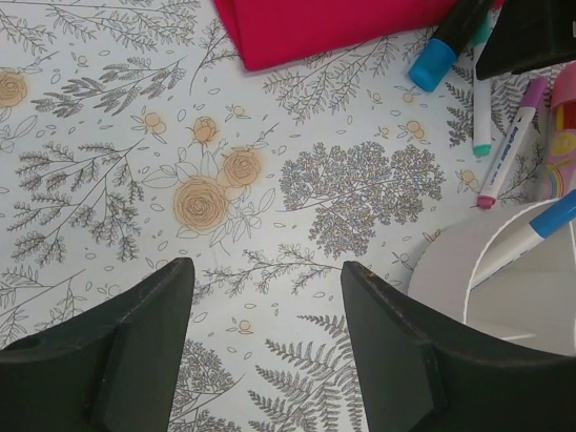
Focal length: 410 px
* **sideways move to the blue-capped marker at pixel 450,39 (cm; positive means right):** 14.0
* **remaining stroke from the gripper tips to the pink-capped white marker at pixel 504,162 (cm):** 16.2
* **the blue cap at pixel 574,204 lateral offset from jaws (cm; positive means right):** 16.8
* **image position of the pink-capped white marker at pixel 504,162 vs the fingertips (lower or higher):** higher
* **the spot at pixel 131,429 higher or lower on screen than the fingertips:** lower
